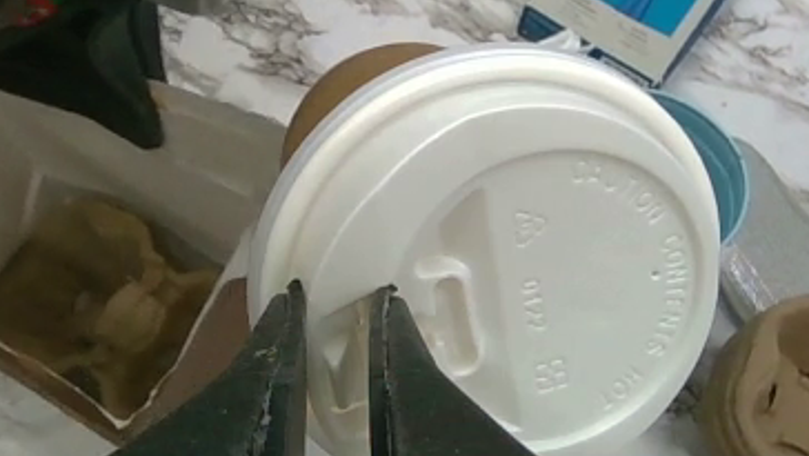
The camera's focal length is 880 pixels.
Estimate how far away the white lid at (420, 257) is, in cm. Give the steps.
True size ≈ 8.3 cm
Opposite edges: (251, 261), (715, 251)
Size in the image = √((715 − 251)² + (261 − 251)²) = 464 px
Depth = focal length × true size / size in the image = 880 × 8.3 / 464 = 15.7 cm
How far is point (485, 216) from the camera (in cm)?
14.7
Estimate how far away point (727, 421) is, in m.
0.458
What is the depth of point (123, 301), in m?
0.467
